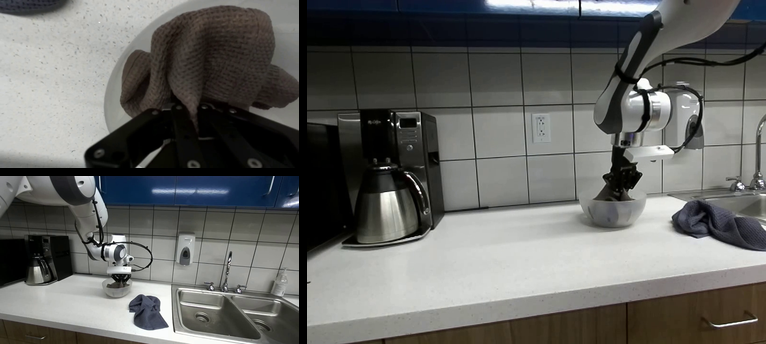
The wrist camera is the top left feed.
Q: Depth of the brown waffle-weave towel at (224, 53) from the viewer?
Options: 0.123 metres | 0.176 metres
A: 0.123 metres
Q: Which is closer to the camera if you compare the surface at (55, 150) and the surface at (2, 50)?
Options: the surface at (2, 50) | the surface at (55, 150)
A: the surface at (2, 50)
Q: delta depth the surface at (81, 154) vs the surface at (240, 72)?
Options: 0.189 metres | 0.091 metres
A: 0.189 metres
